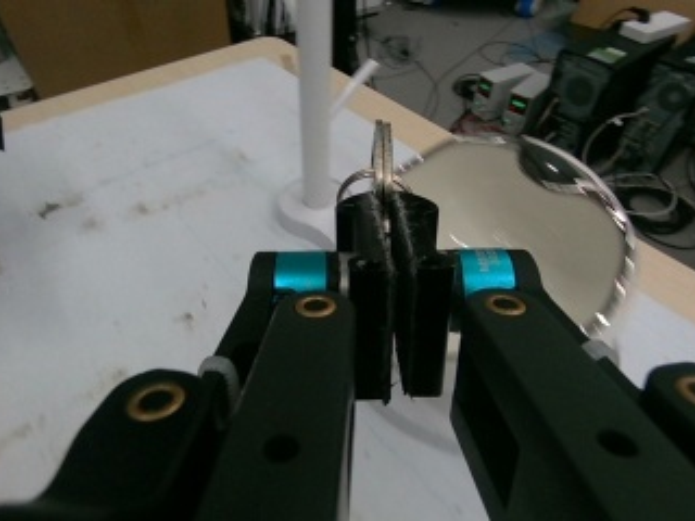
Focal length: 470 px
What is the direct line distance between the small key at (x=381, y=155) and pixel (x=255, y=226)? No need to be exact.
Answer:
26 cm
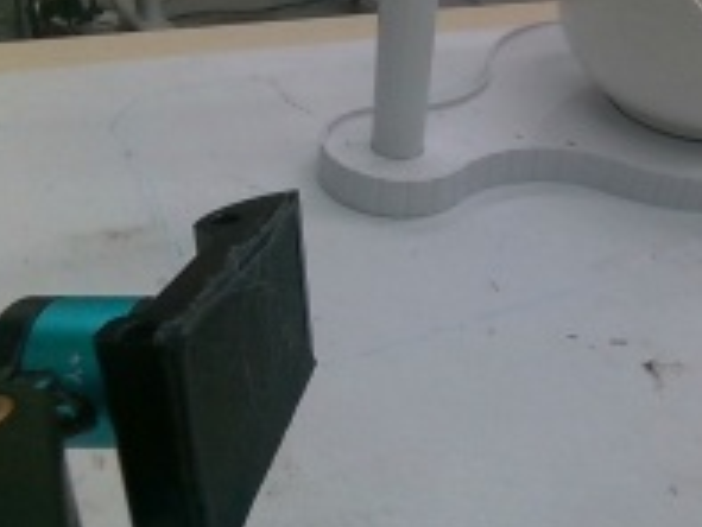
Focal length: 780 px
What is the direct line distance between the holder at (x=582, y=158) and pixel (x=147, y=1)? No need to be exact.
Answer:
167 cm
